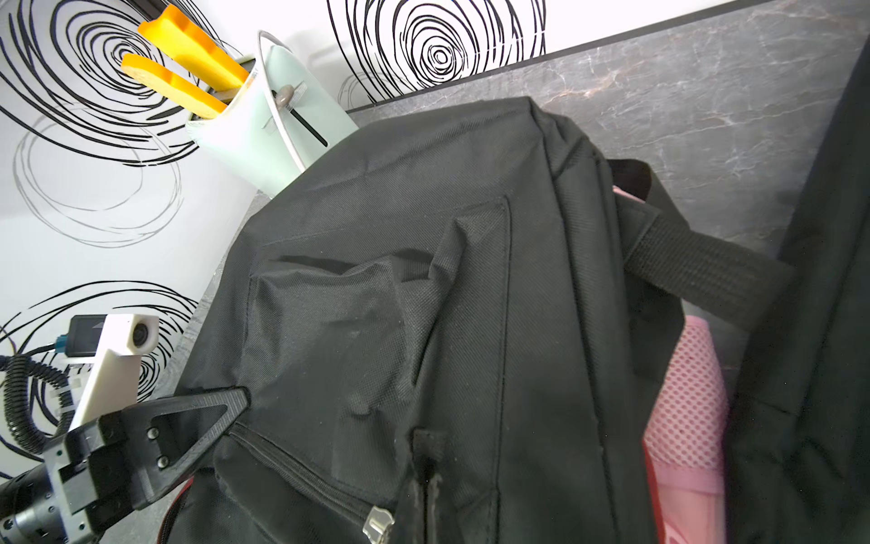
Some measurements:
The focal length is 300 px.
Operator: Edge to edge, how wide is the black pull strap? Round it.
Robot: 1 in.
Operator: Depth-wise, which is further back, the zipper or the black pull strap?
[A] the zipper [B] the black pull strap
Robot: A
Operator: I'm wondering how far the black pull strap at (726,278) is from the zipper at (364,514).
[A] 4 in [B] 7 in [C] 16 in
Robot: B
